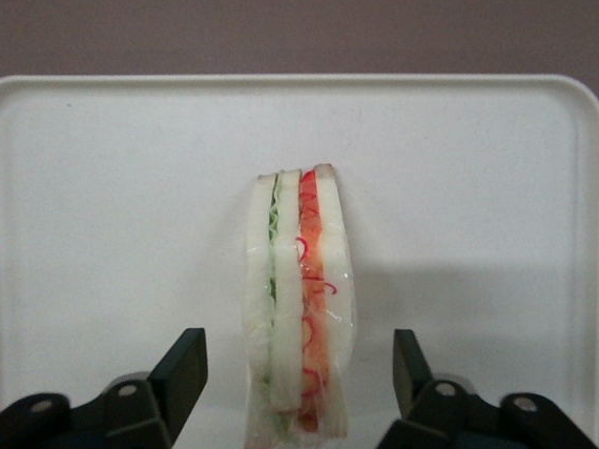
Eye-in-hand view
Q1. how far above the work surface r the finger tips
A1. The drop is 9.1 cm.

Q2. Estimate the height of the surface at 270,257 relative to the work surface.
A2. It's 6.7 cm up.

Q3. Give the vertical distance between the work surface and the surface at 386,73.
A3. Its height is 0.0 cm.

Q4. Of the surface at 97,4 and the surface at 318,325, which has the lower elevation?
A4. The surface at 97,4 is lower.

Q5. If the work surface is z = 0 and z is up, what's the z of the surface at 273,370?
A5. It's 8.2 cm up.

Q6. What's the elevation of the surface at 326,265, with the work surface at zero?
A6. It's 7.1 cm up.

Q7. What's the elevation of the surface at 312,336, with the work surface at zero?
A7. It's 8.0 cm up.

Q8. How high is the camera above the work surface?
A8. The camera is at 25.2 cm.

